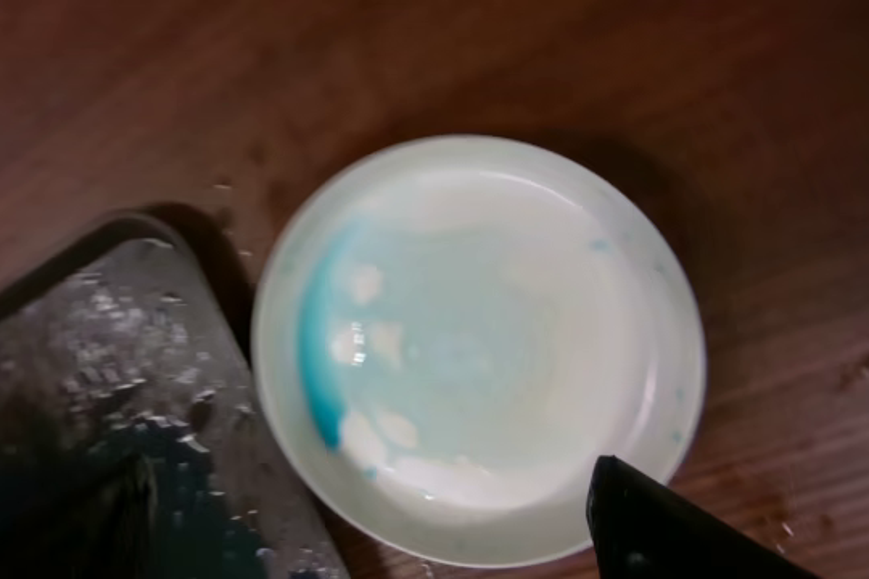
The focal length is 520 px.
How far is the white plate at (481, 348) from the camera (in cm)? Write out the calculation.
Actual size ≈ 19.0 cm
Edges: (310, 485), (641, 214)
Apparent size = √((641 - 310)² + (485 - 214)²) = 428 px
Distance from the camera = focal length · actual size / apparent size = 520 · 19.0 / 428 = 23.1 cm
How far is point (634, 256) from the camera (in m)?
0.21
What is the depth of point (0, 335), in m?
0.32
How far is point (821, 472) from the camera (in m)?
0.21
